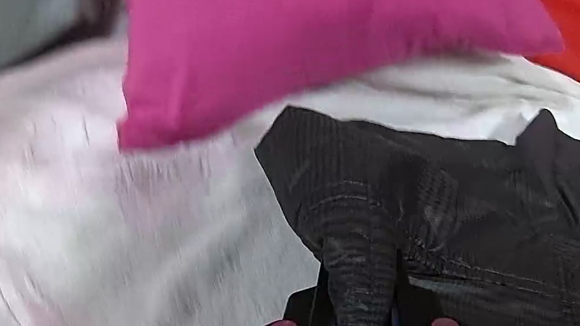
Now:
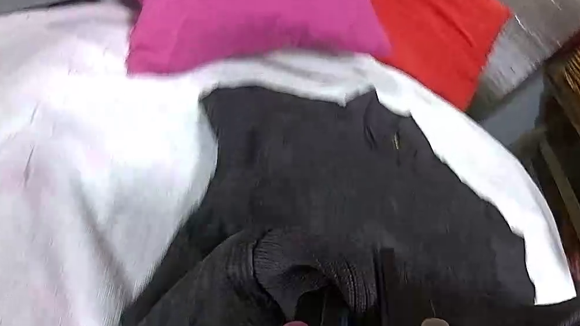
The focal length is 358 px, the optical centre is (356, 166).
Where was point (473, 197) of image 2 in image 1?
out of view
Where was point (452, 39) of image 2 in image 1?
out of view
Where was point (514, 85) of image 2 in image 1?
out of view
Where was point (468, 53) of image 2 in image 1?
out of view
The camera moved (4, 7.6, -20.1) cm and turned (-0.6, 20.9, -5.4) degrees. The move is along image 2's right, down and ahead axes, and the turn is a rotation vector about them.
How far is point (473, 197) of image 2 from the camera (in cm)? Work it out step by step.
Same point in image 1: out of view, so can't triangulate
Depth by eye ≈ 53.8 cm
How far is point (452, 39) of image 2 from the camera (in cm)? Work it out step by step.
Same point in image 1: out of view, so can't triangulate
Depth by eye ≈ 85.2 cm
